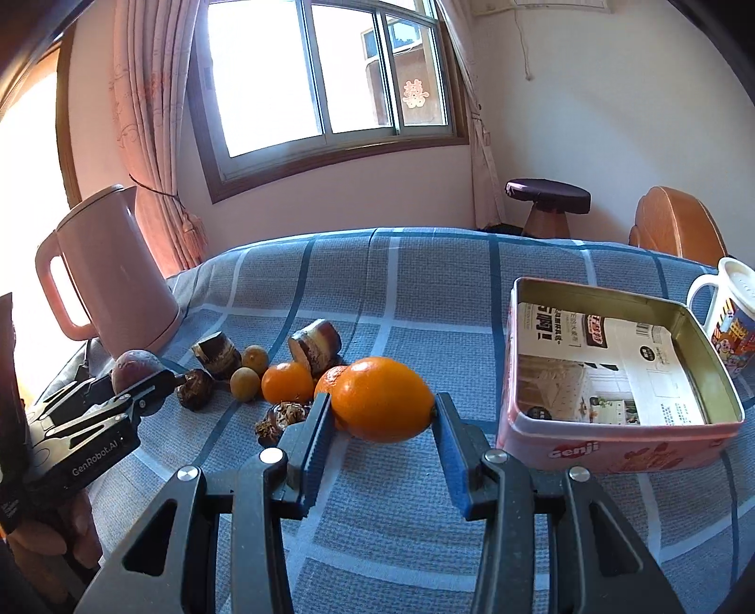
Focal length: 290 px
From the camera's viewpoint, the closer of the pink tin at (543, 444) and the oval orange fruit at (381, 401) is the oval orange fruit.
